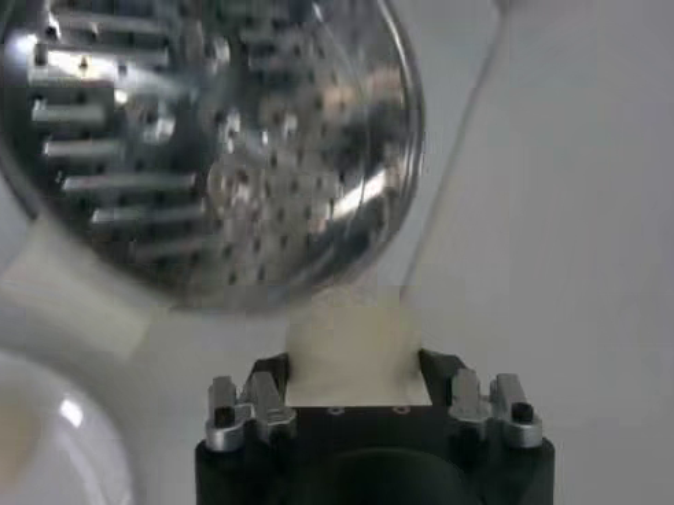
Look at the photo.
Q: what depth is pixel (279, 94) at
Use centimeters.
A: 37.2 centimeters
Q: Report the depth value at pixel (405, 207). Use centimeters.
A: 34.3 centimeters
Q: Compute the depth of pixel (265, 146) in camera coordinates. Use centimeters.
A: 36.3 centimeters
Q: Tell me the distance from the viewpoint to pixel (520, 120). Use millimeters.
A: 615 millimeters
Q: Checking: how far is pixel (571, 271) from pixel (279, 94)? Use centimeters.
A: 31.4 centimeters
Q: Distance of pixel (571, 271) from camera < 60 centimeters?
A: yes
